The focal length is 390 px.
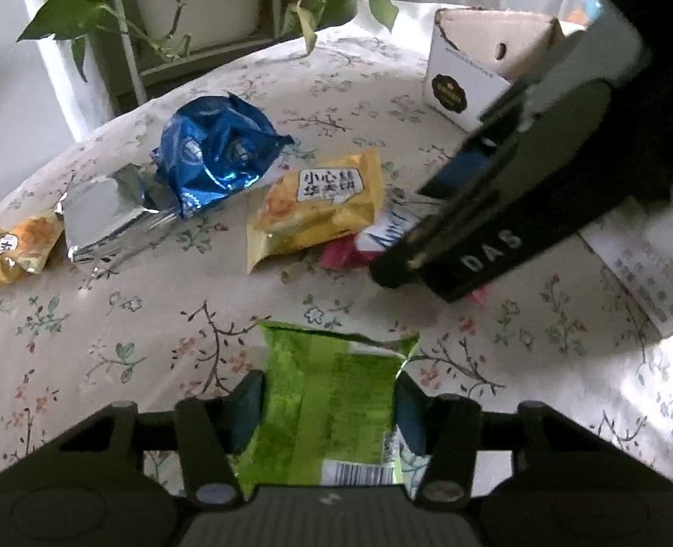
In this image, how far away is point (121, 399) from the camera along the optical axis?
0.15 m

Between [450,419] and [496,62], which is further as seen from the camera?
[496,62]

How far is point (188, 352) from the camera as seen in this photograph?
165mm

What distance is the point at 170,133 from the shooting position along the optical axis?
20.6 cm

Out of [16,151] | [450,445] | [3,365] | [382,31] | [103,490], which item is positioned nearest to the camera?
[103,490]

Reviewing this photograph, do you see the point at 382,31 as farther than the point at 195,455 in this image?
Yes

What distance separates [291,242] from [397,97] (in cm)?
20.6

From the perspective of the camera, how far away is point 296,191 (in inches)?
7.50

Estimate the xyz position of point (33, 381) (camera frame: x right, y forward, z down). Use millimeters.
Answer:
(-158, 150, 55)

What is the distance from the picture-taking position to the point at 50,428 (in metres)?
0.14

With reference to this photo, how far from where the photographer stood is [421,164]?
251mm

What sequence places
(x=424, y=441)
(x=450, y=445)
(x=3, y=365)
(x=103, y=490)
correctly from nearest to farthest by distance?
1. (x=103, y=490)
2. (x=450, y=445)
3. (x=424, y=441)
4. (x=3, y=365)

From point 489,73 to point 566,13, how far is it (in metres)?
0.59

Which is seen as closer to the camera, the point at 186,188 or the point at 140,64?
the point at 186,188

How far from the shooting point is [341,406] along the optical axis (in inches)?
5.31

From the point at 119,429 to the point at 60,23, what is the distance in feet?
0.88

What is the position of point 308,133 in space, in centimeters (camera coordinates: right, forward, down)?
(-2.1, 27.4, -10.4)

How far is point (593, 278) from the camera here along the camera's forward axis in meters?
0.20

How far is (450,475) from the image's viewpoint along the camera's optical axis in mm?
64

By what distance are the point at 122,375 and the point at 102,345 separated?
0.02m

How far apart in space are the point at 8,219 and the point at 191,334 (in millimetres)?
227

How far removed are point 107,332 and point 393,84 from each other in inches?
12.33

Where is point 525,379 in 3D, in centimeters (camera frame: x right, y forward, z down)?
(8.9, 16.2, 4.9)
